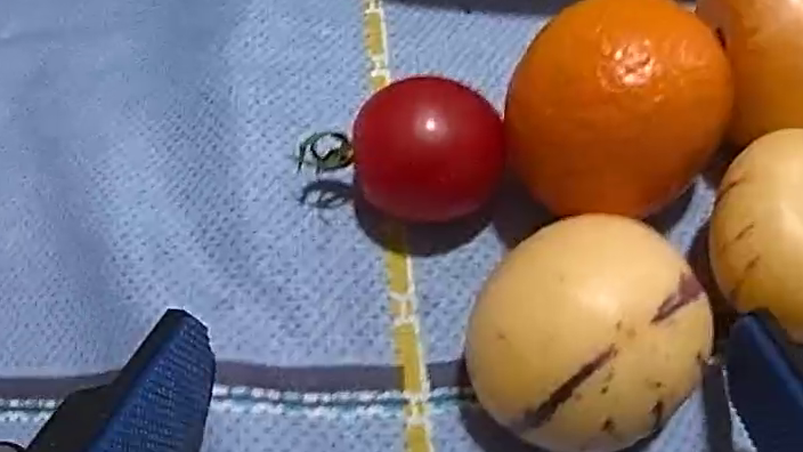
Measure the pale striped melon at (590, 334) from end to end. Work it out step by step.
Physical size: about 3.9 cm
Endpoints: (505, 429), (671, 245)
Size in pixels = sqrt((671 - 505)^2 + (429 - 245)^2) = 248 px
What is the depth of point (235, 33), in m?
0.176
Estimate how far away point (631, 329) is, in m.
0.097
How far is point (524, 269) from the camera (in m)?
0.105
